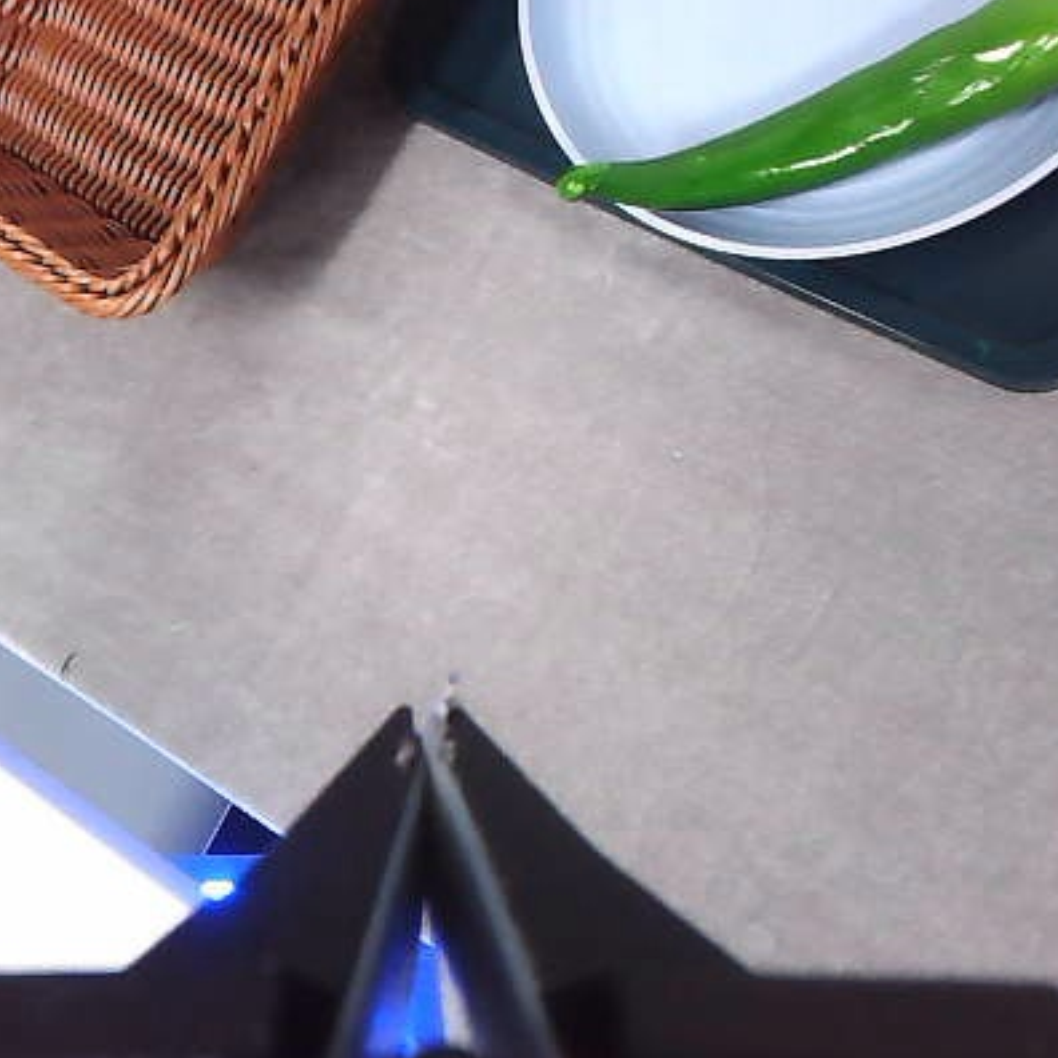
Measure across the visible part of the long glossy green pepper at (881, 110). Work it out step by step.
True size: about 3.0 cm
Opposite edges: (864, 68), (901, 159)
Apparent size = sqrt((901 - 864)^2 + (159 - 68)^2) = 98 px
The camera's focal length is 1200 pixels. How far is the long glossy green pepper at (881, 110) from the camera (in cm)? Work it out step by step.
Distance from the camera = focal length * true size / apparent size = 1200 * 3.0 / 98 = 36.7 cm
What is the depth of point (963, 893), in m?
0.347
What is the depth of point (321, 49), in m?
0.396
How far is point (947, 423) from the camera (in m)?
0.368
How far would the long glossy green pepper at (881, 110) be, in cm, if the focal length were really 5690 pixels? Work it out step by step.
Distance from the camera = focal length * true size / apparent size = 5690 * 3.0 / 98 = 174.2 cm
